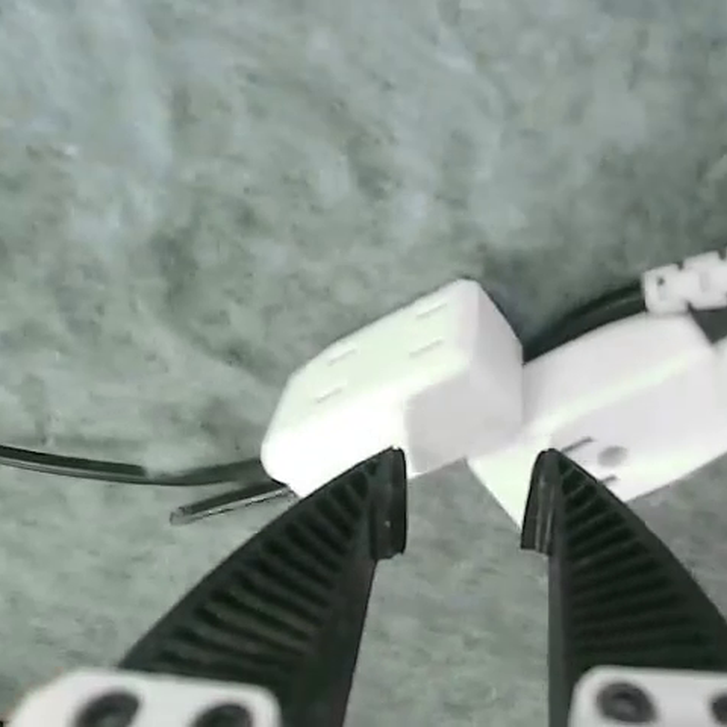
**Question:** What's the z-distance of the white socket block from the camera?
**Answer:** I'd say 12.9 centimeters.

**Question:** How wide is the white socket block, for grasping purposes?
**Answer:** 3.4 centimeters or so.

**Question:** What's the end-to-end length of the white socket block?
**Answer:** Somewhere around 6.0 centimeters.

